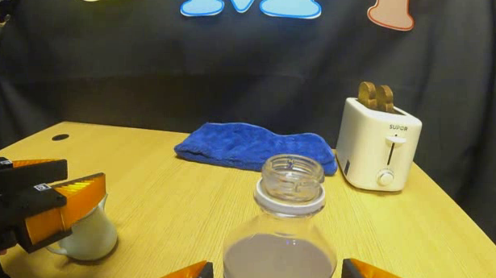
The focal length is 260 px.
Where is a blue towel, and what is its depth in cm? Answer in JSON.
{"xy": [235, 144], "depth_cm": 52.1}
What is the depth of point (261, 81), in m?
0.569
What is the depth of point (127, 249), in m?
0.256
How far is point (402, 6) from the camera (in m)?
0.492
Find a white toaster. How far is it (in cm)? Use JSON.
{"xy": [379, 134], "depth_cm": 39.8}
